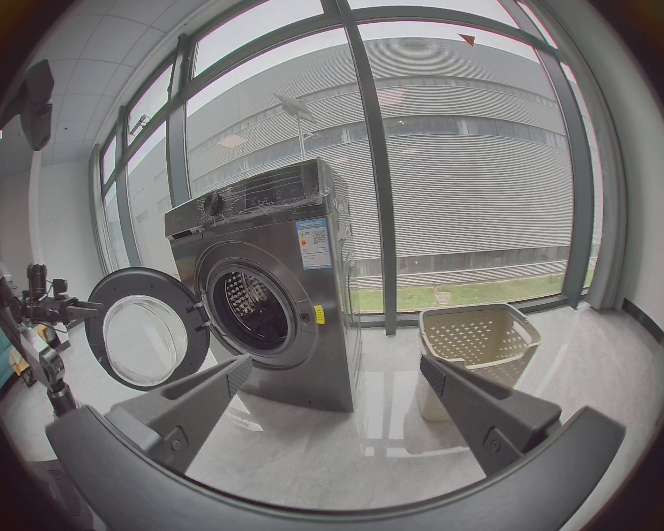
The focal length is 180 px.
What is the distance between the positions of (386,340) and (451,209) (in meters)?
0.791

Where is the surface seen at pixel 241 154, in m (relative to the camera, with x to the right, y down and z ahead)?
(-0.603, -0.735, 1.011)

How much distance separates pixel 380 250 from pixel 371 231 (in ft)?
0.443

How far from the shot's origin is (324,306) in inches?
16.97

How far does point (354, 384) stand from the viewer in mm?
567

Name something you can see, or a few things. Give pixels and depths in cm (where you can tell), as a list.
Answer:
- machine (268, 289)
- basket (478, 346): 57.4 cm

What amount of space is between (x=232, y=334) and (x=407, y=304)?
96.3 centimetres

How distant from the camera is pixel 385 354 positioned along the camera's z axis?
860 millimetres

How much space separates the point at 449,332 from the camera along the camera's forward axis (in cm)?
59.3

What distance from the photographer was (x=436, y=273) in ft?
3.168

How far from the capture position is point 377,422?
521mm

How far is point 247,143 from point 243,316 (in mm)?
1073

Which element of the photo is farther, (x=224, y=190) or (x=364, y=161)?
(x=364, y=161)

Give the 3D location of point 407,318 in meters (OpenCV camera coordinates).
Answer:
(0.461, 0.322, 1.037)

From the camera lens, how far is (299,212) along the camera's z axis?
369mm

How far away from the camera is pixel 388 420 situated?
0.517 metres

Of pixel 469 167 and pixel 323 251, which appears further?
pixel 469 167

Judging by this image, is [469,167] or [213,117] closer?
[469,167]
